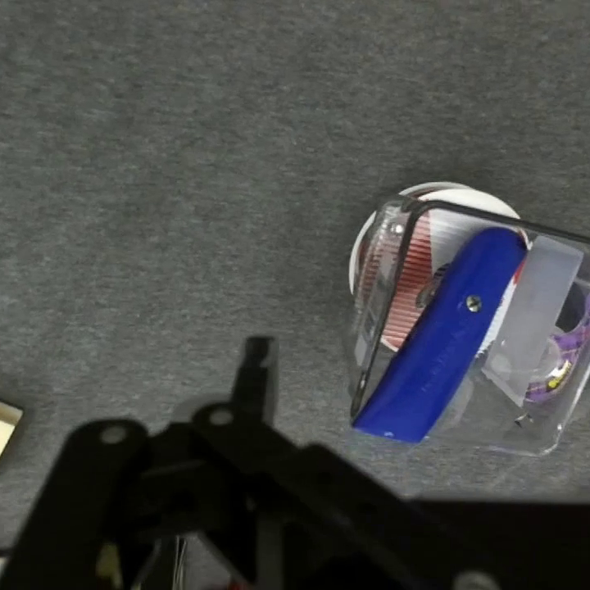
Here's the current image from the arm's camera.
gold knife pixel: Not in frame.
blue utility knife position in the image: <442, 337>
